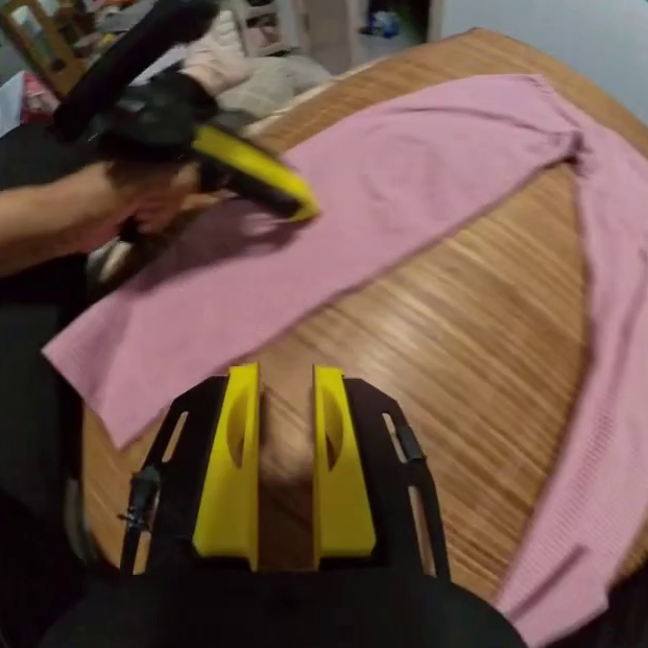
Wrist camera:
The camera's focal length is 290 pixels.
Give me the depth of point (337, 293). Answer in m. 0.297
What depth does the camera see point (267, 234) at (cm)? 32.8
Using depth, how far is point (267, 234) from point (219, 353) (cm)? 14.7
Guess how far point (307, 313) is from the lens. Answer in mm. 292
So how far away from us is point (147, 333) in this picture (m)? 0.286
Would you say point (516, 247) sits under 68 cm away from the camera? Yes
